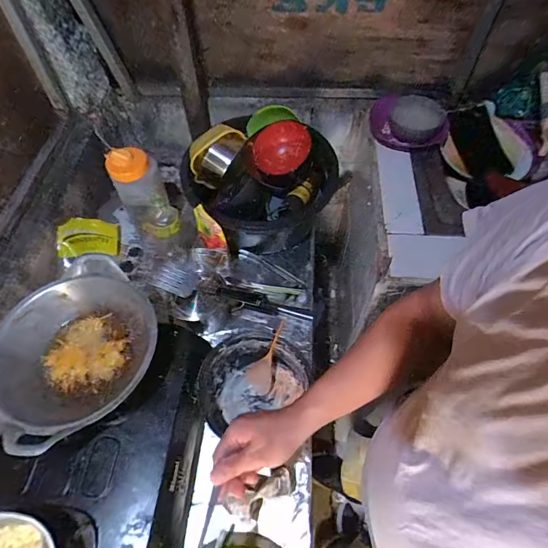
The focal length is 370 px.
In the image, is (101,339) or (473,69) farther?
(473,69)

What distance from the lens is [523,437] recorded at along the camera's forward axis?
243mm

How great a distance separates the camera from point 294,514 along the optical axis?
2.451 ft

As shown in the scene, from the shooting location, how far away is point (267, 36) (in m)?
1.10

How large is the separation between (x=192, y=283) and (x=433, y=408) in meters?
0.66

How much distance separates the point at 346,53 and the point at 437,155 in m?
0.43

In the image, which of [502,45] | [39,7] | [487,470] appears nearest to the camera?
[487,470]

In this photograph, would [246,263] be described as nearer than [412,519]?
No

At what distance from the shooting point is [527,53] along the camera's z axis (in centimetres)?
114.9

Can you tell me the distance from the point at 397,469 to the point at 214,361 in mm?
505

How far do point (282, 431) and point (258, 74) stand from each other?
1.14 m

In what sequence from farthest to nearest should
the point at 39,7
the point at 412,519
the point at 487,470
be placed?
the point at 39,7 > the point at 412,519 > the point at 487,470

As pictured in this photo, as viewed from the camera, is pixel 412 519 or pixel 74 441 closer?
pixel 412 519

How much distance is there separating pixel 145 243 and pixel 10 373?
0.50m

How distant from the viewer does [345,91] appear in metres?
1.22

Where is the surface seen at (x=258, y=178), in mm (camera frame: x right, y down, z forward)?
(-41, -260, 1018)

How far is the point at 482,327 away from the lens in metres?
0.29

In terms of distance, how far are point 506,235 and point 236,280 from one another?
2.561 ft

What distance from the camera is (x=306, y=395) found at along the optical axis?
470 mm

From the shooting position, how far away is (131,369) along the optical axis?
0.74 meters

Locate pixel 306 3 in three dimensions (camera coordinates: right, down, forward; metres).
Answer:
(0.084, -0.709, 0.977)

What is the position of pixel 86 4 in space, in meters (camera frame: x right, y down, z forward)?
(-0.509, -0.732, 1.010)

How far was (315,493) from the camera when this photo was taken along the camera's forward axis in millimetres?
1256
